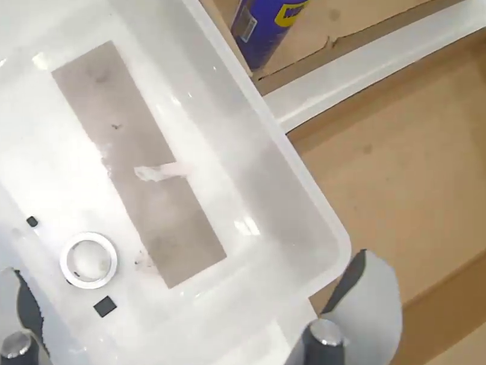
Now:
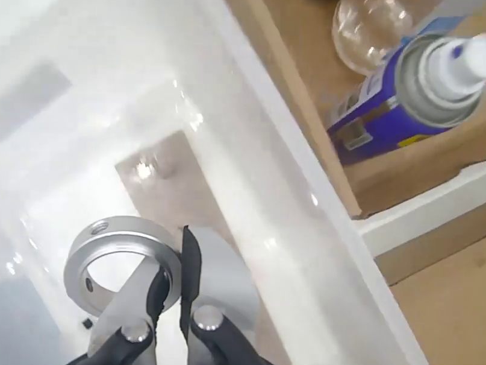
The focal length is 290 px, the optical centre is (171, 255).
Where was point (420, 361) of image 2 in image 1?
[303, 173]
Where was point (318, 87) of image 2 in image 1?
[223, 7]
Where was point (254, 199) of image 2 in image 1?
[177, 99]
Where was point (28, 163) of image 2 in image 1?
out of view
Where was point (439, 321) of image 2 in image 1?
[340, 200]
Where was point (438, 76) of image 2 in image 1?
out of view
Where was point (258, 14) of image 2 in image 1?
out of view
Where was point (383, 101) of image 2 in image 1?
out of view
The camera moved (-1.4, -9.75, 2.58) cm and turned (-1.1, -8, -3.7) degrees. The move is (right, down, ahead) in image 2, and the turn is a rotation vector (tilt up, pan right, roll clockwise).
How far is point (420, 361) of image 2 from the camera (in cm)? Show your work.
Same point in image 1: (303, 173)
Lens distortion: too large to triangulate
Depth by eye ≈ 13.3 cm
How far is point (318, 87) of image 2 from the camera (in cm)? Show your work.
Same point in image 1: (223, 7)
Lens distortion: too large to triangulate
Depth by eye ≈ 20.5 cm
